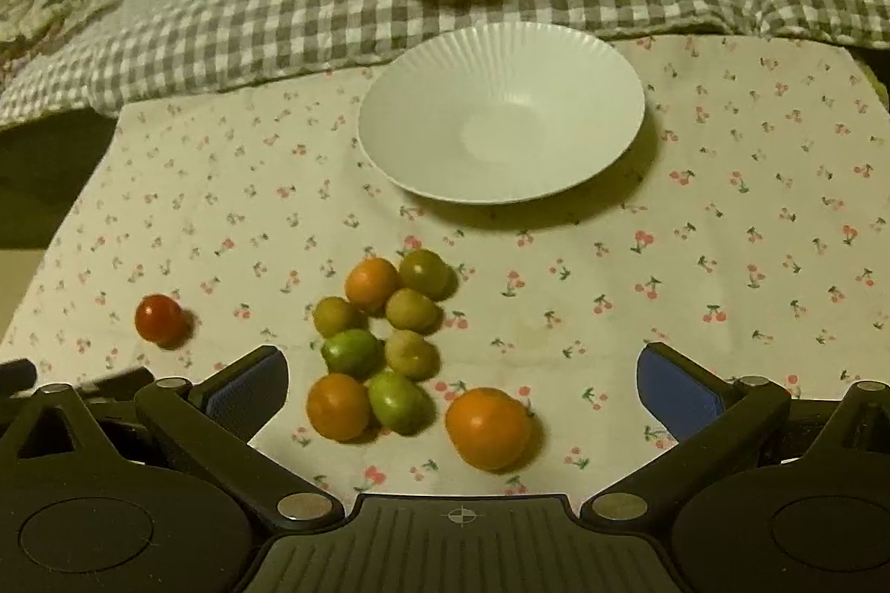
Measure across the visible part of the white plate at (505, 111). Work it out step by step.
Physical span ≈ 21.3 cm
Edges: (358, 135), (643, 91)
Apparent span = sqrt((643 - 358)^2 + (135 - 91)^2) = 288 px
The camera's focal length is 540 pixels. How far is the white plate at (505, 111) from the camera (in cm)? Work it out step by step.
Distance = focal length * physical span / apparent span = 540 * 21.3 / 288 = 39.9 cm
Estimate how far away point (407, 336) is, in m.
0.296
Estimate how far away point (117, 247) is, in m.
0.414
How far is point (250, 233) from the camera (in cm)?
40.0
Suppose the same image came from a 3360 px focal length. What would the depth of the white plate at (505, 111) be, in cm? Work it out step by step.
Distance = focal length * physical span / apparent span = 3360 * 21.3 / 288 = 248.5 cm
